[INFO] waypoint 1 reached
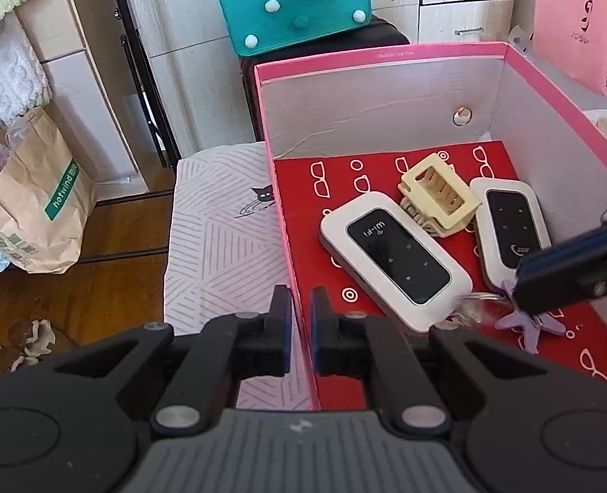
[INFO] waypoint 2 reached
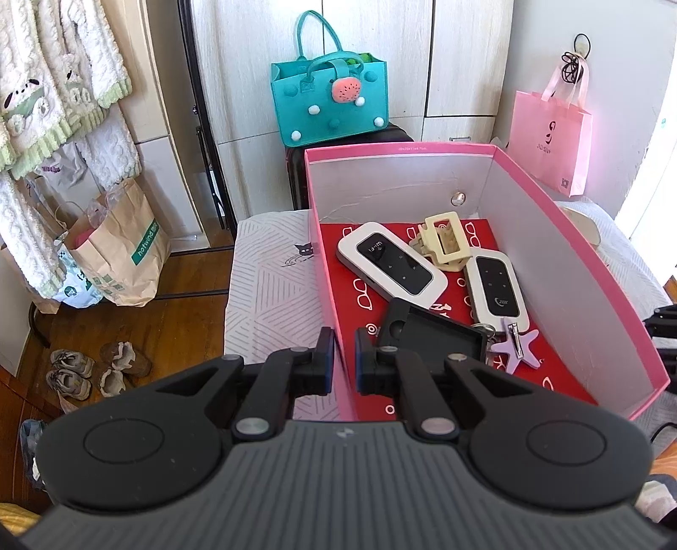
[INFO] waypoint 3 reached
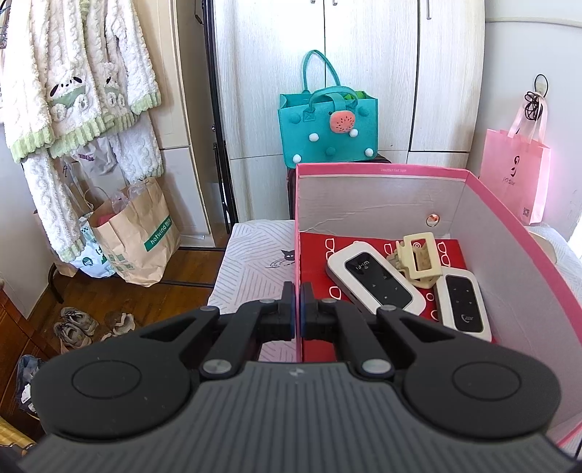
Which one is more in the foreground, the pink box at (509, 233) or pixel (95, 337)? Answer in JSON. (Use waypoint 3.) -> {"answer": "pink box at (509, 233)"}
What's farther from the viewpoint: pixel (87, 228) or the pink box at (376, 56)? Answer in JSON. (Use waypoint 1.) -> {"answer": "pixel (87, 228)"}
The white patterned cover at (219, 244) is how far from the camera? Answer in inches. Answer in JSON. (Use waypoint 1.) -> {"answer_in": 12.2}
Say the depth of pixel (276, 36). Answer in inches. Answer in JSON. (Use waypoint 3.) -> {"answer_in": 28.6}
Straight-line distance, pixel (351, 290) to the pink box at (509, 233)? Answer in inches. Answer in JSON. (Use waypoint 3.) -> {"answer_in": 6.5}
